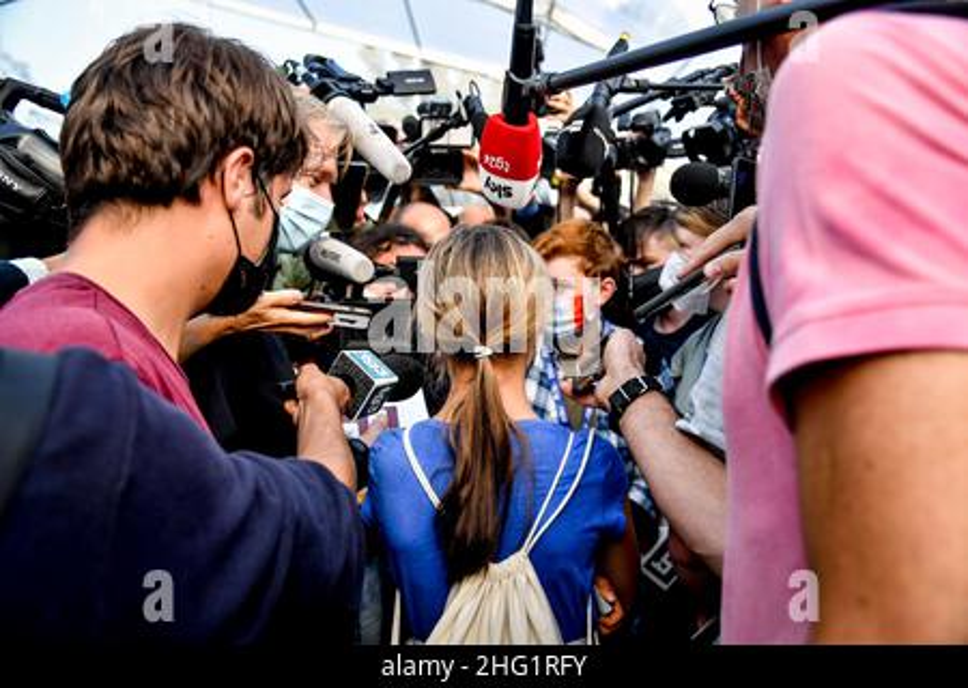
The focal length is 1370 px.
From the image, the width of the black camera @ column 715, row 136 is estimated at 0.1 meters.
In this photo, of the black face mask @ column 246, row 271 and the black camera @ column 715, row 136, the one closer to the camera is the black face mask.
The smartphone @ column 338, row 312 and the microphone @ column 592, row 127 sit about 0.6 meters from each other.
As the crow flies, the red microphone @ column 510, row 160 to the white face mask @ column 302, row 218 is 0.5 meters.
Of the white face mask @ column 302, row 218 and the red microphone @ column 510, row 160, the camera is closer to the red microphone.
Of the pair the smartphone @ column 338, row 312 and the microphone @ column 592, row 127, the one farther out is the microphone.
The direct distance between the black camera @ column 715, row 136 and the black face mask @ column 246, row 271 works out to 1.2 meters.
